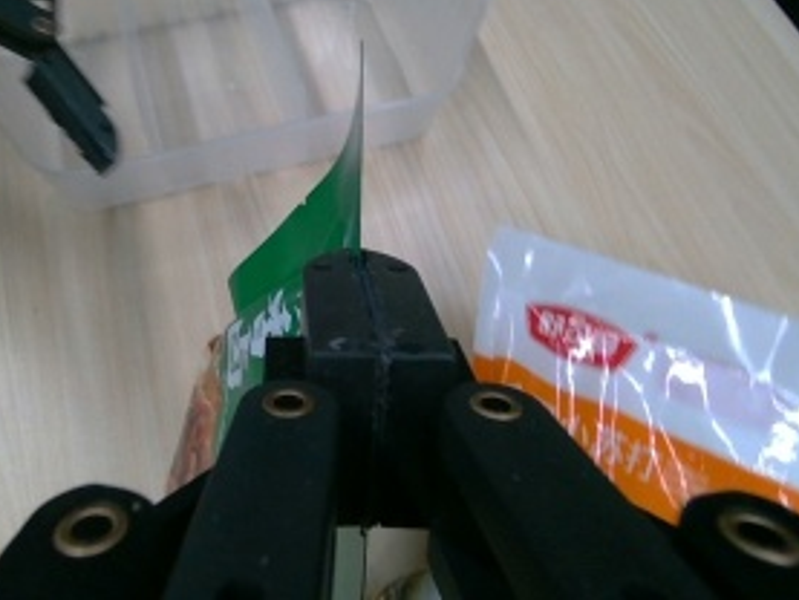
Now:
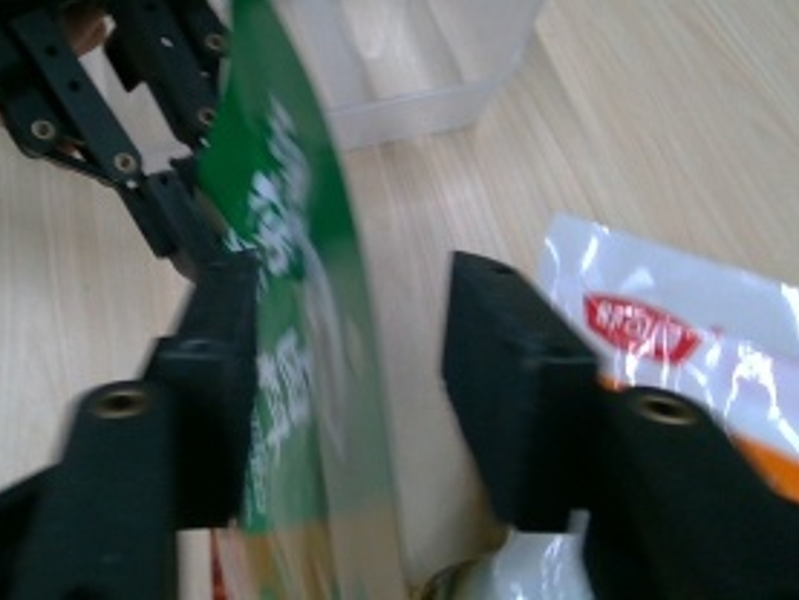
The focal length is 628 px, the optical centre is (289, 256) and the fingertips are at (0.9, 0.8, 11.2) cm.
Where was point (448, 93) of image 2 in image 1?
[395, 107]
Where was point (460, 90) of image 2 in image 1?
[406, 104]
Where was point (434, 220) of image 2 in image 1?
[383, 233]
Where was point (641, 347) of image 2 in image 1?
[579, 353]
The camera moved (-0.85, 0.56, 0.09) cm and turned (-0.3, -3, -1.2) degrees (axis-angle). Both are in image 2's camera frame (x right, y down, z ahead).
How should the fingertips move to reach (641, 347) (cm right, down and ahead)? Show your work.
Match in image 1: (579, 353)
Lens distortion: small, but the shift is too small to rely on once the turn is undone
Depth ≈ 26.0 cm
Right of the camera = (x - centre x) * depth / focal length = (641 - 289) * 26.0 / 628 = 14.6 cm
Down from the camera = (y - centre y) * depth / focal length = (347 - 256) * 26.0 / 628 = 3.8 cm
From the fingertips = (right, down, depth) - fingertips = (14.6, 3.8, 26.0) - (0.9, 0.8, 11.2) = (13.7, 3.0, 14.8) cm
If I closed now, would that point be between the fingertips? no
